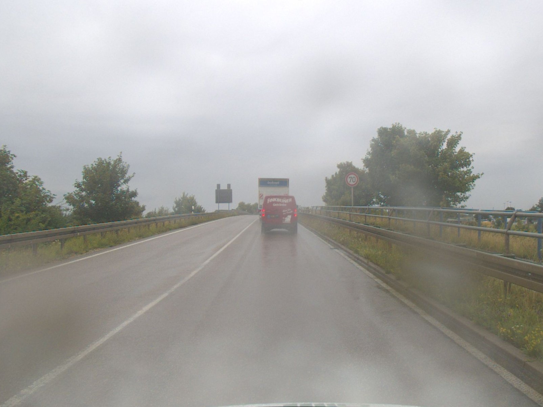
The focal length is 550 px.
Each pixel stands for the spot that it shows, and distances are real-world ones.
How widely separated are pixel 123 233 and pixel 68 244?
20.3 feet

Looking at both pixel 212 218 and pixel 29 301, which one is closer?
pixel 29 301

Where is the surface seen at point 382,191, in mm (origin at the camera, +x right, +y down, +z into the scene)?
(8469, -906, 41357)

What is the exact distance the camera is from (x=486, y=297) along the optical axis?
7.55m

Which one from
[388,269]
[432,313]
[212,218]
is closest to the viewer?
[432,313]

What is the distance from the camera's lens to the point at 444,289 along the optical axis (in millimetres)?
8568

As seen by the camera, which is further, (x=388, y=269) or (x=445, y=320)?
(x=388, y=269)

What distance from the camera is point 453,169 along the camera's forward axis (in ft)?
106

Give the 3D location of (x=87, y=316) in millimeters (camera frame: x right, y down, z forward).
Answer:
(-2552, 1497, 7753)

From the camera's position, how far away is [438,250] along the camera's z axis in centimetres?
1005

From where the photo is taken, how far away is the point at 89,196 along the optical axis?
36419mm

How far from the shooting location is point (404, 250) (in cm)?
1382

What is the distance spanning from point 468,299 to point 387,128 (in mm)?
36169

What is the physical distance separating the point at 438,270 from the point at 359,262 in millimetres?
3857

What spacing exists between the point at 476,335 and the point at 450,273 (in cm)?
413

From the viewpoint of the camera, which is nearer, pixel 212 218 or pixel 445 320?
pixel 445 320

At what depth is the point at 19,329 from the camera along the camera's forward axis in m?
6.88

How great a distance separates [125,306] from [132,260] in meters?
6.62

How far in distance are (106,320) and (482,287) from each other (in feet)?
17.6

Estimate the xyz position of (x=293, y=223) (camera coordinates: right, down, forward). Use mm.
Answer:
(1088, 918, 26997)

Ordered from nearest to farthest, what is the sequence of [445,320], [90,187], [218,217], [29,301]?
1. [445,320]
2. [29,301]
3. [90,187]
4. [218,217]

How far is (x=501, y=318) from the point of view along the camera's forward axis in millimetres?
6543

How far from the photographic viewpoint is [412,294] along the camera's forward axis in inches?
372
